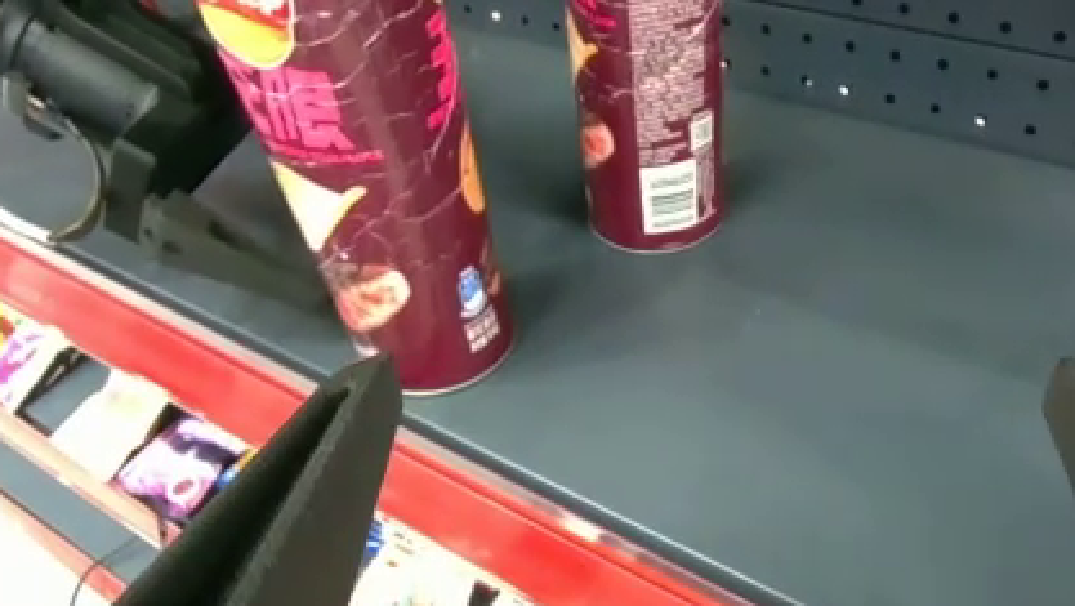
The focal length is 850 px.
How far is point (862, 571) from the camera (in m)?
0.266
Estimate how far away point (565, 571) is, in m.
0.292
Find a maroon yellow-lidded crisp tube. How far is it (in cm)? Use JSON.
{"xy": [323, 21], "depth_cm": 22.2}
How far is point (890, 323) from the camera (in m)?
0.341
